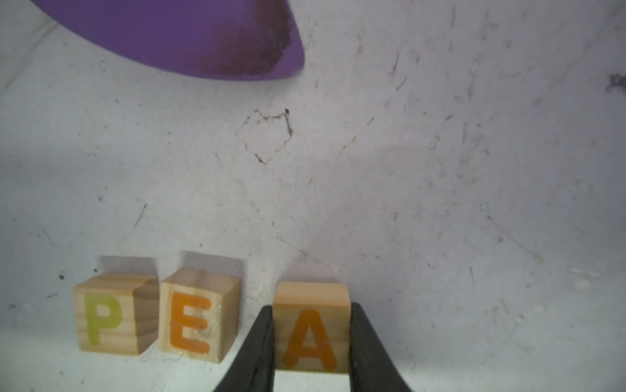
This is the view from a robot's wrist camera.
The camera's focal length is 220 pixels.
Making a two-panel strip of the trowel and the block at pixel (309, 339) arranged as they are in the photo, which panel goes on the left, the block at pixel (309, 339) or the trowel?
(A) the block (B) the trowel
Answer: B
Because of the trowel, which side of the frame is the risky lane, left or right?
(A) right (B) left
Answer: B
